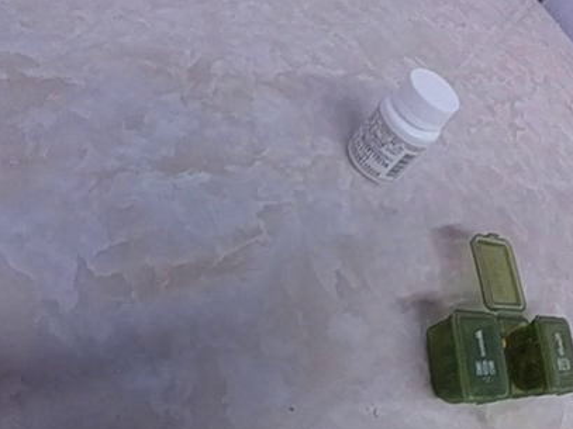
If this photo were flipped top-to-bottom, would the lid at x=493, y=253 be to the left or right of the bottle at x=406, y=124? right
If I tell you to grab whichever is farther right in the image, which do you take, the bottle at x=406, y=124 or the lid? the lid
If a waterline drawn on the image rose steadily from its bottom edge, which of the lid or the bottle at x=406, y=124 would it reach last? the bottle
